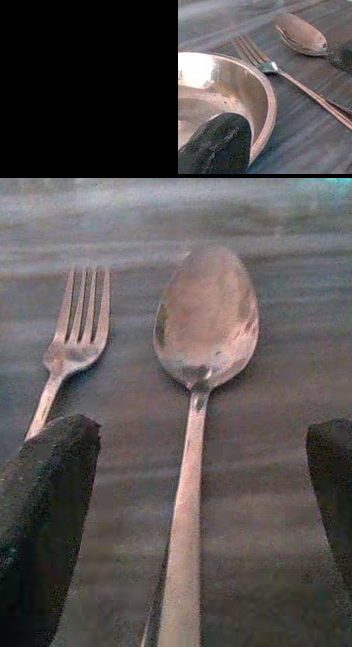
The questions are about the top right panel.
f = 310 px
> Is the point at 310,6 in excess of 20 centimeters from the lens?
Yes.
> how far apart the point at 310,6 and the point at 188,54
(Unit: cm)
22 centimeters.
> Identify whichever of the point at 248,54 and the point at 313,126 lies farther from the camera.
The point at 248,54.
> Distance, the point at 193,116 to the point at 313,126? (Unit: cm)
9 centimeters.
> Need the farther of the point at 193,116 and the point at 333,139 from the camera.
The point at 193,116.
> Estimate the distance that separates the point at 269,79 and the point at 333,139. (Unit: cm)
9 centimeters.
